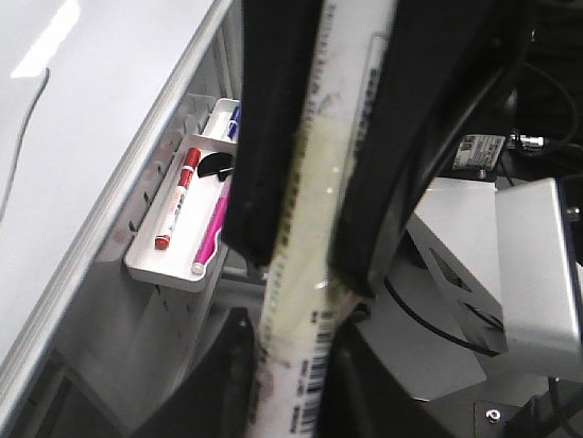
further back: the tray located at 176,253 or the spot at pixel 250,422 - the tray located at 176,253
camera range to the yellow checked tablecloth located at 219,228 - not in this picture
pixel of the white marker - 304,317
